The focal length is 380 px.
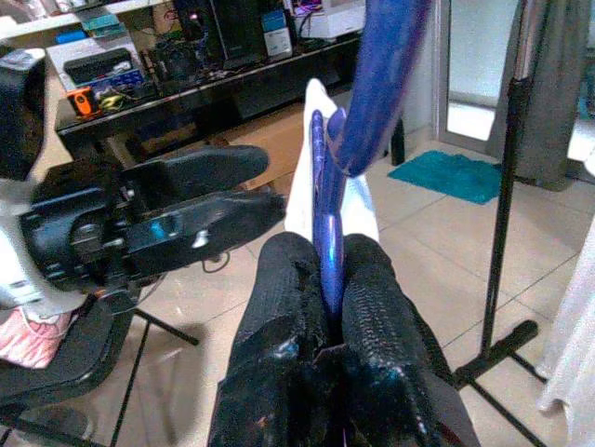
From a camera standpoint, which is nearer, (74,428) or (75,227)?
(75,227)

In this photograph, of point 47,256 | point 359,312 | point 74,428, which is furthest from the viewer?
point 74,428

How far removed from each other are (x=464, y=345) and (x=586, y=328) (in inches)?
14.32

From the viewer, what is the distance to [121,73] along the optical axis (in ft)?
4.506

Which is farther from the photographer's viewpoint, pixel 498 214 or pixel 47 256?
pixel 498 214

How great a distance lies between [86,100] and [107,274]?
1316 millimetres

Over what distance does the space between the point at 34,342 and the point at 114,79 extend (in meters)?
0.965

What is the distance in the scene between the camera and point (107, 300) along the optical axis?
16.2cm

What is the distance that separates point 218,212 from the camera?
0.148 metres

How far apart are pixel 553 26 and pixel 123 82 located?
57.14 inches

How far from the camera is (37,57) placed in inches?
6.09

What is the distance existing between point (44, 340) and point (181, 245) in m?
0.898

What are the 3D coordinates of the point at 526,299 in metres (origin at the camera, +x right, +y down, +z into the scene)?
(0.649, 0.233, 1.057)

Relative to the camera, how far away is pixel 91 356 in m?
0.813

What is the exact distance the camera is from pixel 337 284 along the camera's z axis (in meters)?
0.073

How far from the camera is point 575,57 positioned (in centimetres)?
112.4

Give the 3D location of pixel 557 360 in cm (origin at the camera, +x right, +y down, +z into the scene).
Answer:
(57.1, 31.7, 81.9)

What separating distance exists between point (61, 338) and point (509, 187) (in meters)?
1.035

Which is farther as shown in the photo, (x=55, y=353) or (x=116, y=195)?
(x=55, y=353)

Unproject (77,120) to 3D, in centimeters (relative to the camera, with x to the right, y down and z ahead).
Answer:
(-71.7, -31.3, 118.8)

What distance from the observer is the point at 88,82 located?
1.328 m

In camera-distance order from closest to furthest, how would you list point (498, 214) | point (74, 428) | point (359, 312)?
point (359, 312) → point (498, 214) → point (74, 428)

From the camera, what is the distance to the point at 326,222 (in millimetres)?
78
